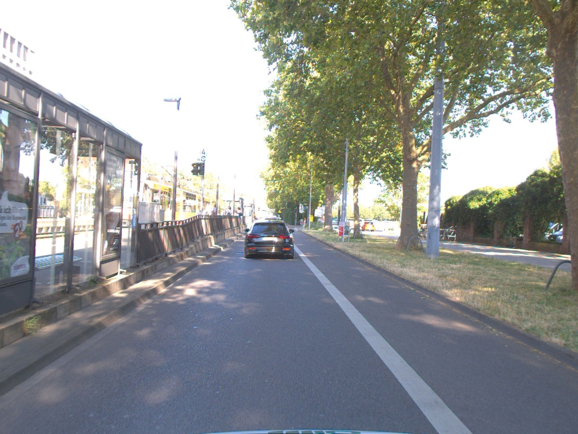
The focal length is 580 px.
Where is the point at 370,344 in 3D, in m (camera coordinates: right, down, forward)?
(0.98, 1.46, 7.05)

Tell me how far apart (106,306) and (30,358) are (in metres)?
3.13

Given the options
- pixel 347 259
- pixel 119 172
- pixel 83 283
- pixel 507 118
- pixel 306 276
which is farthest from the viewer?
pixel 507 118

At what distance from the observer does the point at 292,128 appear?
42275 mm

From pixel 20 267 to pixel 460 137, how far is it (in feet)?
109

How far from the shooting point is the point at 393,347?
22.6 ft

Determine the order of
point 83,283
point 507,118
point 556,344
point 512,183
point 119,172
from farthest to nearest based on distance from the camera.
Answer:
point 512,183
point 507,118
point 119,172
point 83,283
point 556,344

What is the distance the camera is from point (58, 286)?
8563 mm

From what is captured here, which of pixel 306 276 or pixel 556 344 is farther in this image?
pixel 306 276

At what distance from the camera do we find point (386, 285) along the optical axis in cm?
1331

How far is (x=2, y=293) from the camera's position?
624 centimetres

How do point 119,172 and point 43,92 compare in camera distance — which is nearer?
point 43,92

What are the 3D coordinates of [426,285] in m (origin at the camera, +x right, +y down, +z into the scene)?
(2.91, 1.39, 12.40)

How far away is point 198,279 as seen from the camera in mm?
13909

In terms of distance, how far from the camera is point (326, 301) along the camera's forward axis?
10635 mm

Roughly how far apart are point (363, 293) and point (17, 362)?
299 inches

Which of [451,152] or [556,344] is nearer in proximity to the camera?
[556,344]

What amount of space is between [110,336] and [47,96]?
2.93m

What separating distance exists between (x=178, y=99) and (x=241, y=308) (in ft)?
34.1

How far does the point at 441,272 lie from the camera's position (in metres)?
15.6

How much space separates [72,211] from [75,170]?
1.87 ft

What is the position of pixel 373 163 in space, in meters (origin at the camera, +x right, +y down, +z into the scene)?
(5.78, -3.49, 39.83)

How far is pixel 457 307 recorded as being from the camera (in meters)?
10.1
